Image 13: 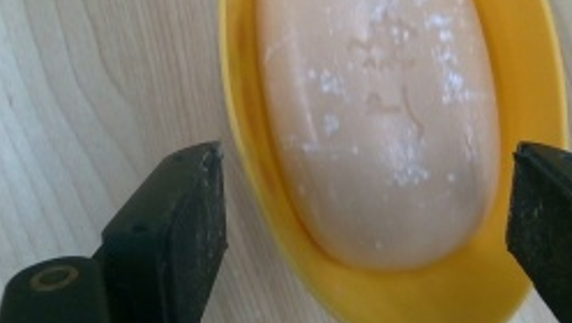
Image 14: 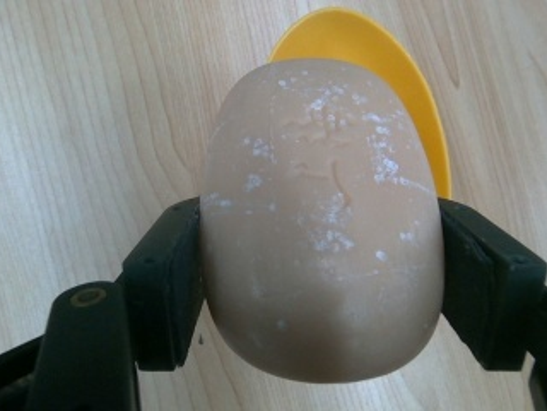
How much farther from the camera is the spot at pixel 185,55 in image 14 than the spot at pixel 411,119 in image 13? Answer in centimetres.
8

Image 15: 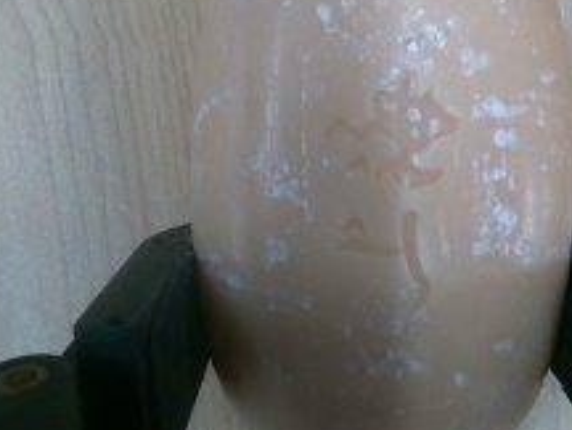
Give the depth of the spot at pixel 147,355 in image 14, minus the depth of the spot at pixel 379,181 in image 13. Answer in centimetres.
-4

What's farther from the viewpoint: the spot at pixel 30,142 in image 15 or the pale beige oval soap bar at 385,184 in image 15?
spot at pixel 30,142 in image 15

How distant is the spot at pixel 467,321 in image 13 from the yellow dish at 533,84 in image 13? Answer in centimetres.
7

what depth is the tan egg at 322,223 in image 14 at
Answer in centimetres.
7

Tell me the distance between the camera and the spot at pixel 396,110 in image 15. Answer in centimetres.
7

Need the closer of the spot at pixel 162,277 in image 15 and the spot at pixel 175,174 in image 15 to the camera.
spot at pixel 162,277 in image 15

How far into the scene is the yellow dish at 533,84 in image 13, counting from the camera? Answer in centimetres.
14

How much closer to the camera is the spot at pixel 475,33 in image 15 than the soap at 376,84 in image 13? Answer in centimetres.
5

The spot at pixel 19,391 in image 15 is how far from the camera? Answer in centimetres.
7

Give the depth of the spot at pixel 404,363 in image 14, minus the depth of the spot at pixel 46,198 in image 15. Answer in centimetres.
-3

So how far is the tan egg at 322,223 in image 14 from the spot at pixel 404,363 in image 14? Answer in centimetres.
4

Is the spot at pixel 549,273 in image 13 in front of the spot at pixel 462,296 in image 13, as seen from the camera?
yes

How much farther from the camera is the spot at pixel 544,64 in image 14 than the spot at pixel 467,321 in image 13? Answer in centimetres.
9

